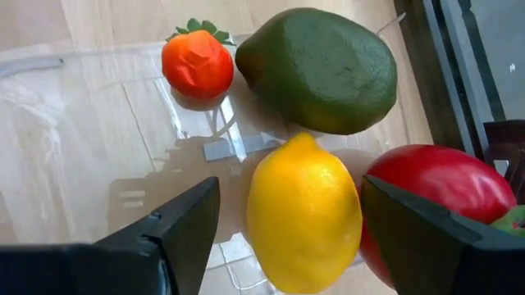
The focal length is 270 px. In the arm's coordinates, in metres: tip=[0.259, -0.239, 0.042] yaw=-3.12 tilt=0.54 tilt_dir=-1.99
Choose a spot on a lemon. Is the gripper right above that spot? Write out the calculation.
Lemon: pixel (303, 214)
Where the gripper would land: (286, 193)
Error right in the image ≈ 0.003 m
Error up in the image ≈ -0.007 m
Image right, in the arm's axes = (cos(yaw), sin(yaw)) = (cos(-3.12), sin(-3.12)) = (-1.000, -0.022)
Image up, in the arm's axes = (-sin(yaw), cos(yaw)) = (0.022, -1.000)
Move = error right · image right + error up · image up = 0.003 · (-1.000, -0.022) + (-0.007) · (0.022, -1.000) = (-0.003, 0.007) m
New position = tip + move = (0.259, -0.239) + (-0.003, 0.007) = (0.256, -0.232) m
Length of the move = √((-0.003)² + 0.007²) = 0.008 m
Lined up (within 0.02 m)? 0.008 < 0.02, so yes
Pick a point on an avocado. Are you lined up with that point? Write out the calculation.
Avocado: pixel (319, 70)
Where the gripper would land: (286, 193)
Error right in the image ≈ 0.012 m
Error up in the image ≈ 0.051 m
Image right, in the arm's axes = (cos(yaw), sin(yaw)) = (cos(-3.12), sin(-3.12)) = (-1.000, -0.022)
Image up, in the arm's axes = (-sin(yaw), cos(yaw)) = (0.022, -1.000)
Move = error right · image right + error up · image up = 0.012 · (-1.000, -0.022) + 0.051 · (0.022, -1.000) = (-0.011, -0.051) m
New position = tip + move = (0.259, -0.239) + (-0.011, -0.051) = (0.248, -0.290) m
Length of the move = √((-0.011)² + (-0.051)²) = 0.052 m
Lined up (within 0.02 m)? 0.052 ≥ 0.02, so no
